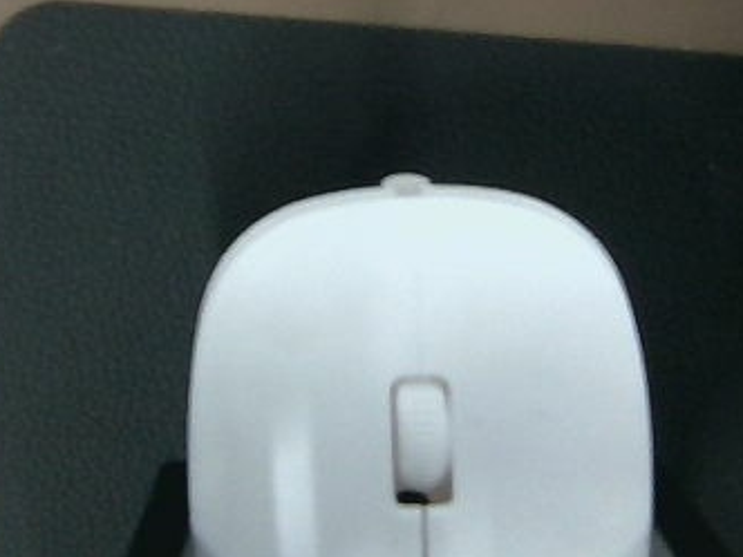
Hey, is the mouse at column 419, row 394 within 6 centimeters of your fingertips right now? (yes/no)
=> Yes.
